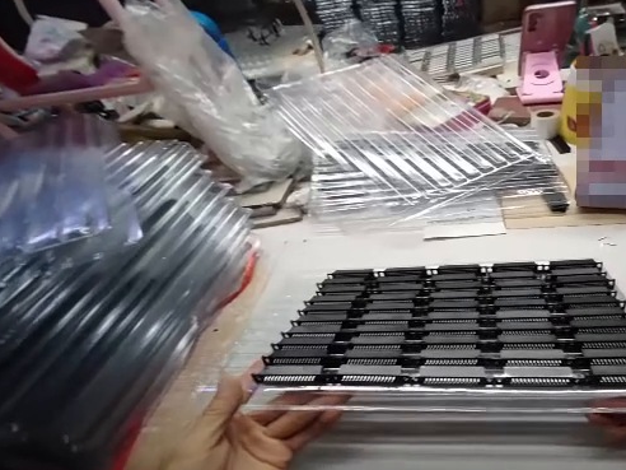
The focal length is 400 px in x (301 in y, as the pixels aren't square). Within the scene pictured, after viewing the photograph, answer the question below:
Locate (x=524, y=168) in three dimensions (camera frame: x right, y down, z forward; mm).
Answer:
(250, -109, 452)

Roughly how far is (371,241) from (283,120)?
0.862 feet

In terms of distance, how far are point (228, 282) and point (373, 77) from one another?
43.3cm

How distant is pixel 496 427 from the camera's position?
8.54 inches

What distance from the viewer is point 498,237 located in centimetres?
41.1

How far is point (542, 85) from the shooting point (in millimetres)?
637

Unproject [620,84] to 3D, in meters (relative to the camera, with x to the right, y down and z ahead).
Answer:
(0.335, -0.225, 0.407)

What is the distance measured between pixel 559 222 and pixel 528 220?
0.118ft

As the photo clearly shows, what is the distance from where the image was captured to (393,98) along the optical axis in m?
0.581

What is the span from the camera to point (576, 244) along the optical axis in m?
0.365

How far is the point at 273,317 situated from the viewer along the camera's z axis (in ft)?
1.244

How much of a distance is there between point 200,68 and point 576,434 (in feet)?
2.265

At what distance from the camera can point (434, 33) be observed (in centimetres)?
255.9

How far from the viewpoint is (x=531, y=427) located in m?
0.210

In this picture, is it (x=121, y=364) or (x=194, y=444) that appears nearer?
(x=194, y=444)

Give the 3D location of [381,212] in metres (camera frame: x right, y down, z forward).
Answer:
(0.089, -0.038, 0.519)

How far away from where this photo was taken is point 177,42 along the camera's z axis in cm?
63.2

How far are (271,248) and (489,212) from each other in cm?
28.0

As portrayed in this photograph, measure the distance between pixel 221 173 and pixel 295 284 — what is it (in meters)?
0.338
